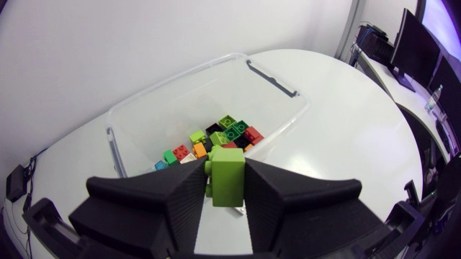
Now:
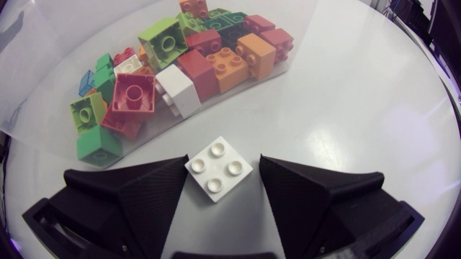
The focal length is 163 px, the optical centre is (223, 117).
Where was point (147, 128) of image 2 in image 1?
hidden
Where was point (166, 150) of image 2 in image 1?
hidden
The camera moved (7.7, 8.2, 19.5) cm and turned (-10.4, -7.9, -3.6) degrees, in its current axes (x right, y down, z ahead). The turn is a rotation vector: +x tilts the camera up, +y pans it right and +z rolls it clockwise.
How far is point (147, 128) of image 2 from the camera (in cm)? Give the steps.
Match in image 1: hidden, so can't triangulate
Depth: about 11.6 cm
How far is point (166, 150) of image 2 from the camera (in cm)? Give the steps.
Match in image 1: hidden, so can't triangulate
Depth: about 12.6 cm
